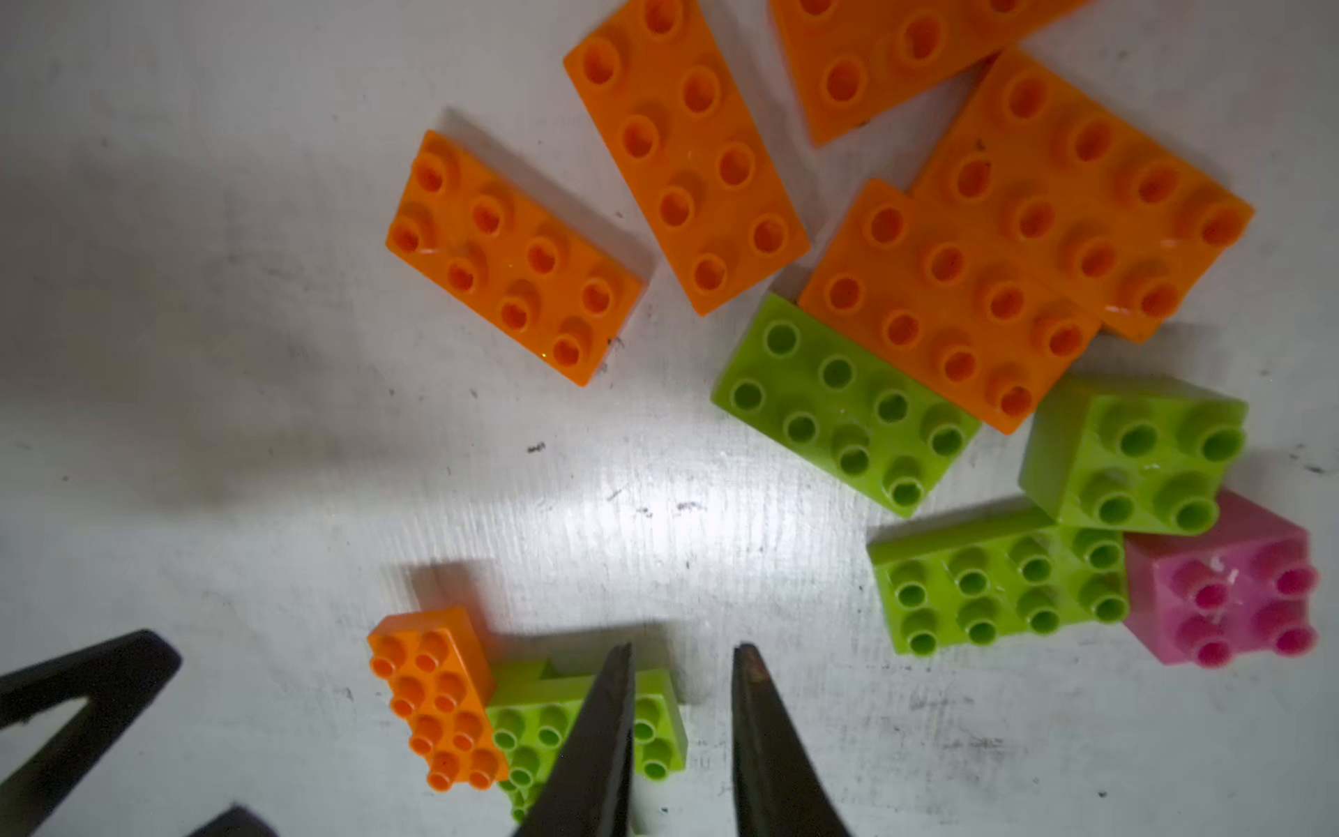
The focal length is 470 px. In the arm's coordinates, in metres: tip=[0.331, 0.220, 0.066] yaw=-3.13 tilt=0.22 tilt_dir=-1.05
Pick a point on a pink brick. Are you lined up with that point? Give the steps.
Pink brick: pixel (1224, 579)
Going straight down, the gripper lands at: (695, 526)
Offset right in the image ≈ 0.128 m
Offset up in the image ≈ 0.010 m, ignoring height (the point only appears below the landing spot because of the viewpoint)
Image right, in the arm's axes = (cos(yaw), sin(yaw)) = (cos(-3.13), sin(-3.13)) = (-1.000, -0.012)
Image up, in the arm's axes = (-sin(yaw), cos(yaw)) = (0.012, -1.000)
Move = offset right × image right + offset up × image up = 0.128 × (-1.000, -0.012) + 0.010 × (0.012, -1.000) = (-0.128, -0.012) m
New position = tip + move = (0.331, 0.220) + (-0.128, -0.012) = (0.203, 0.208) m
Length of the move = √((-0.128)² + (-0.012)²) = 0.129 m
Lined up (within 0.02 m)? 0.129 ≥ 0.02, so no
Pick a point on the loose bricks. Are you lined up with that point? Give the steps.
Loose bricks: pixel (948, 305)
Going straight down, the gripper lands at: (695, 526)
Offset right in the image ≈ 0.061 m
Offset up in the image ≈ 0.067 m
Image right, in the arm's axes = (cos(yaw), sin(yaw)) = (cos(-3.13), sin(-3.13)) = (-1.000, -0.012)
Image up, in the arm's axes = (-sin(yaw), cos(yaw)) = (0.012, -1.000)
Move = offset right × image right + offset up × image up = 0.061 × (-1.000, -0.012) + 0.067 × (0.012, -1.000) = (-0.060, -0.068) m
New position = tip + move = (0.331, 0.220) + (-0.060, -0.068) = (0.271, 0.152) m
Length of the move = √((-0.060)² + (-0.068)²) = 0.091 m
Lined up (within 0.02 m)? 0.091 ≥ 0.02, so no
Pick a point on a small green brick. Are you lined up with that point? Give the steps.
Small green brick: pixel (1135, 457)
Going straight down, the gripper lands at: (695, 526)
Offset right in the image ≈ 0.100 m
Offset up in the image ≈ 0.038 m
Image right, in the arm's axes = (cos(yaw), sin(yaw)) = (cos(-3.13), sin(-3.13)) = (-1.000, -0.012)
Image up, in the arm's axes = (-sin(yaw), cos(yaw)) = (0.012, -1.000)
Move = offset right × image right + offset up × image up = 0.100 × (-1.000, -0.012) + 0.038 × (0.012, -1.000) = (-0.100, -0.039) m
New position = tip + move = (0.331, 0.220) + (-0.100, -0.039) = (0.231, 0.181) m
Length of the move = √((-0.100)² + (-0.039)²) = 0.107 m
Lined up (within 0.02 m)? 0.107 ≥ 0.02, so no
